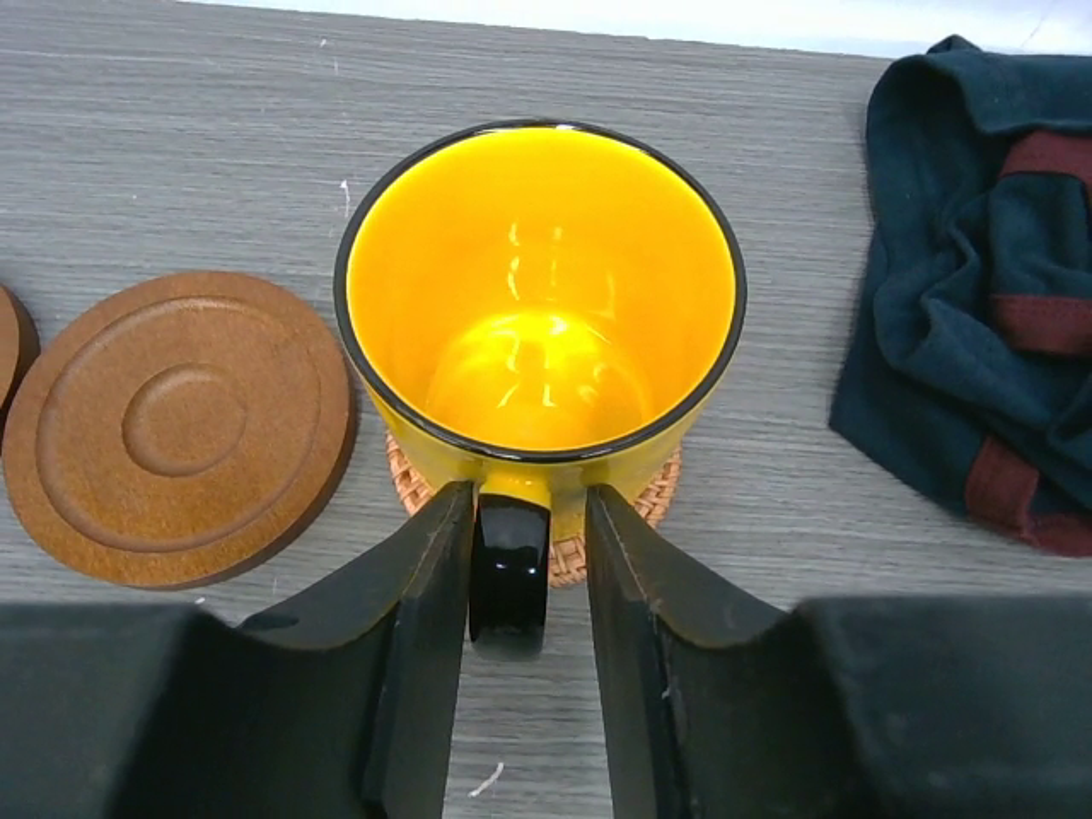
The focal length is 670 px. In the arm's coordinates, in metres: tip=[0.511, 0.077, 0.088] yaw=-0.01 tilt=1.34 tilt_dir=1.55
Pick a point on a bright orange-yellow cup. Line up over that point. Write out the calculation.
Bright orange-yellow cup: pixel (543, 290)
Spot straight below the gripper: (527, 497)
Error right in the image ≈ 0.004 m
Error up in the image ≈ 0.055 m
Image right, in the arm's axes = (cos(yaw), sin(yaw)) = (cos(-0.01), sin(-0.01)) = (1.000, -0.010)
Image up, in the arm's axes = (-sin(yaw), cos(yaw)) = (0.010, 1.000)
Move = error right × image right + error up × image up = 0.004 × (1.000, -0.010) + 0.055 × (0.010, 1.000) = (0.005, 0.055) m
Target = tip + move = (0.511, 0.077) + (0.005, 0.055) = (0.516, 0.132) m
Distance to move = √(0.005² + 0.055²) = 0.055 m
Lined up to begin with (within 0.02 m)? 0.055 ≥ 0.02, so no
